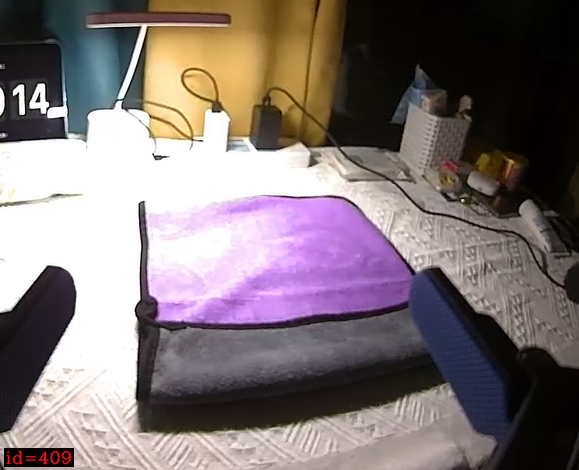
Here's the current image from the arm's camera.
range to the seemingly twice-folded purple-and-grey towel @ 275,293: 0.398 meters
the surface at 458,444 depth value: 0.278 meters
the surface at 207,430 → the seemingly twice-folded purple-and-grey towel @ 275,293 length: 0.164 meters
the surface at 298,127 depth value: 0.692 meters
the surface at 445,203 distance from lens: 0.631 meters
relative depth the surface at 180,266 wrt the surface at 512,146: -0.569 meters
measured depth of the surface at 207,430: 0.265 meters
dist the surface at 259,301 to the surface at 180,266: 0.089 meters
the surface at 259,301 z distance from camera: 0.385 meters
